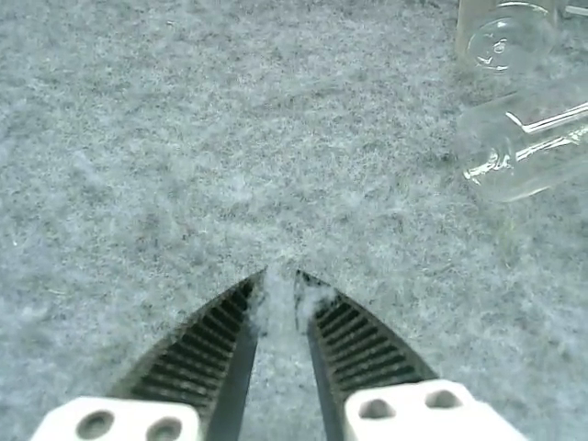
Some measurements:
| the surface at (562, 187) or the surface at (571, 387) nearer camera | The surface at (571, 387). |
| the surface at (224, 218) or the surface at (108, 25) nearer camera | The surface at (224, 218). |
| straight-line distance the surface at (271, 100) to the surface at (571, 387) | 17.4 cm. |
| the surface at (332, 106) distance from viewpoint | 19.6 cm. |
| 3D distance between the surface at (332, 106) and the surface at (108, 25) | 11.4 cm. |
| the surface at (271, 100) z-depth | 19.4 cm. |
